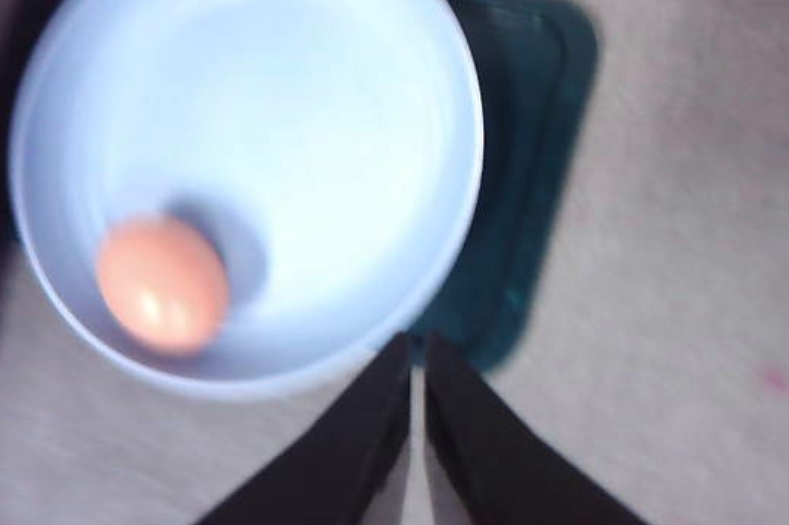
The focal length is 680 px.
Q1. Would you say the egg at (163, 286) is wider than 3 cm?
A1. Yes

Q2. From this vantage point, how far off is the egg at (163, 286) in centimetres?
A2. 25.4 cm

